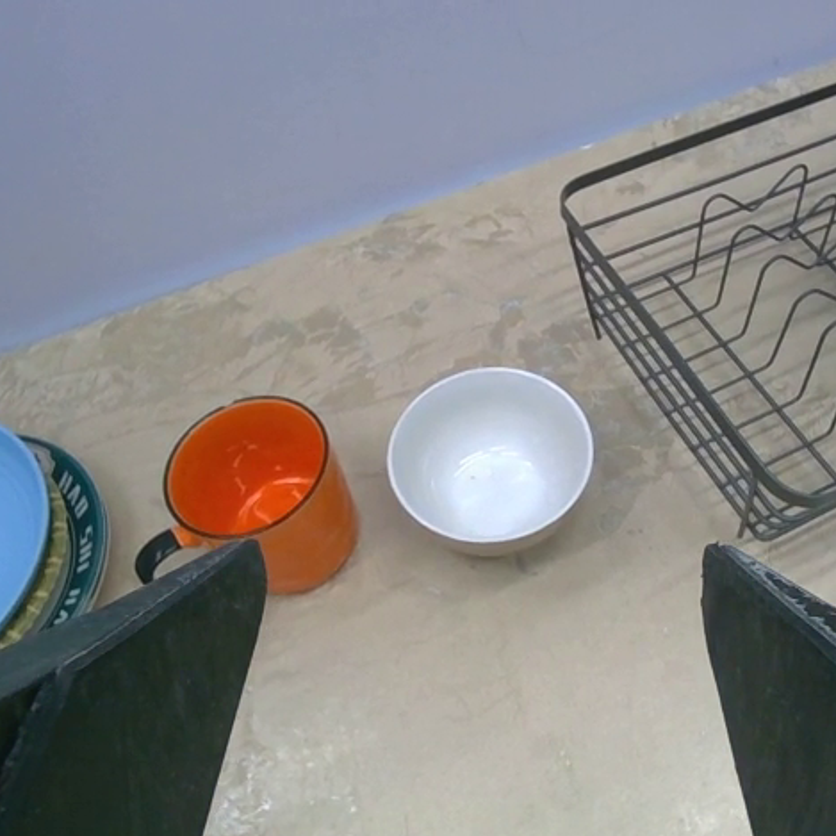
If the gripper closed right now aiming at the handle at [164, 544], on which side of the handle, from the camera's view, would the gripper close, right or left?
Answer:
Right
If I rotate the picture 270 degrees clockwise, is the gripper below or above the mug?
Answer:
Above
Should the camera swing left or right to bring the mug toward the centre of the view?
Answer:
Left
